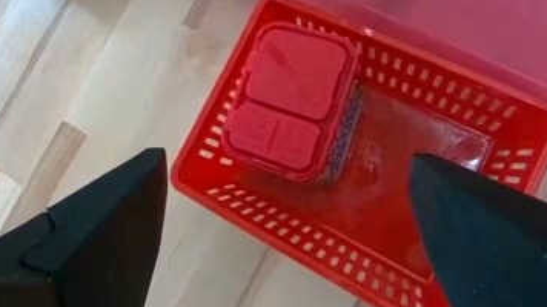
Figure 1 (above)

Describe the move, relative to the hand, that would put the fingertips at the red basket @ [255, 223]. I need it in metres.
Left by 0.005 metres, down by 0.090 metres, forward by 0.107 metres
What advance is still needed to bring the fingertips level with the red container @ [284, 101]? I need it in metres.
~0.104 metres
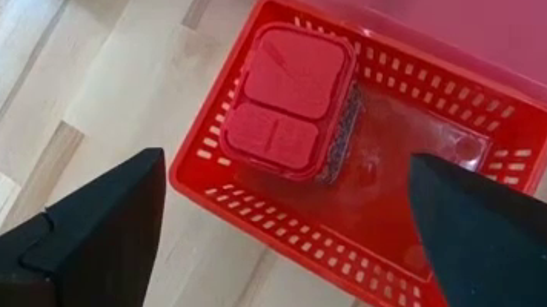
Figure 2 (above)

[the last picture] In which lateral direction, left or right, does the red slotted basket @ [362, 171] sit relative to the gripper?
Right
